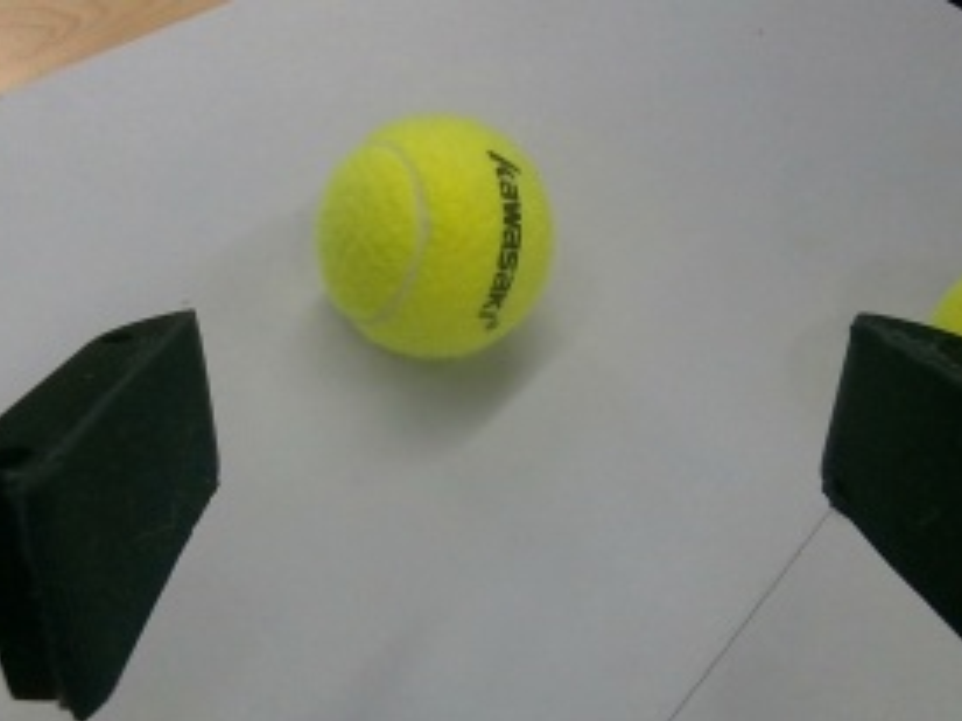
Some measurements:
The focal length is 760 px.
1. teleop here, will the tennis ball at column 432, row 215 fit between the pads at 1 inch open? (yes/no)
no
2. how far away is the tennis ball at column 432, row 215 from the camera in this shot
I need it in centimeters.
18.5
